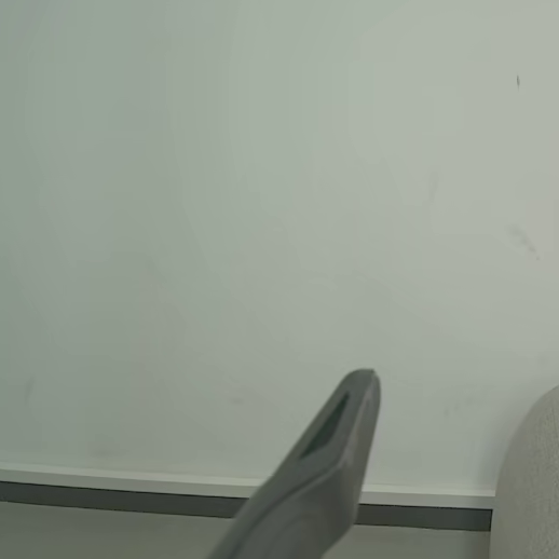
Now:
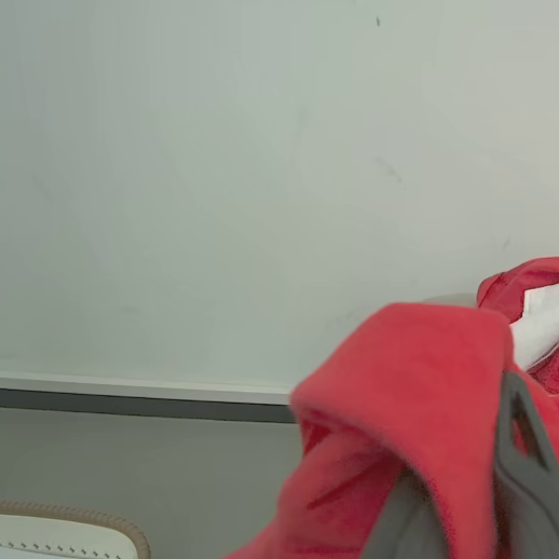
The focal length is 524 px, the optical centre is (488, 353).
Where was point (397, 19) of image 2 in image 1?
[529, 74]
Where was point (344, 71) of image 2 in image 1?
[471, 133]
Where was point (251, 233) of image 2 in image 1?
[364, 311]
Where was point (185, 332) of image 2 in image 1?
[286, 423]
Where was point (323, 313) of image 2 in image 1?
[436, 395]
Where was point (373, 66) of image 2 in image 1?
[502, 125]
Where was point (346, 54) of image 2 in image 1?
[474, 115]
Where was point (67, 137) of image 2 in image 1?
[177, 219]
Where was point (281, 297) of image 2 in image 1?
[391, 379]
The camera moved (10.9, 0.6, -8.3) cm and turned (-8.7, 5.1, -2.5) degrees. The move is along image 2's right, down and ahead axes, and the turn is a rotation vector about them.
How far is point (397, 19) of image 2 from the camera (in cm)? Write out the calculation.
Same point in image 1: (529, 74)
Lens distortion: small
Without the rotation = (529, 74) rotated by (8.7, -5.1, 2.5) degrees = (499, -35)
Disparity in x = 499 - 397 = 102 px
Pixels from centre = 499 - 488 = 11 px
Depth = (focal length * move right - pixels from centre * move ahead) / disparity = (524 * 10.9 - 11 * (-8.3)) / 102 = (5711.6 - (-91.3)) / 102 = 5802.9 / 102 = 56.9 cm
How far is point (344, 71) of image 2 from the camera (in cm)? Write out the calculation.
Same point in image 1: (471, 133)
Lens distortion: small
Without the rotation = (471, 133) rotated by (8.7, -5.1, 2.5) degrees = (433, 29)
Disparity in x = 433 - 344 = 89 px
Pixels from centre = 433 - 488 = -55 px
Depth = (focal length * move right - pixels from centre * move ahead) / disparity = (524 * 10.9 - (-55) * (-8.3)) / 89 = (5711.6 - 456.5) / 89 = 5255.1 / 89 = 59.0 cm
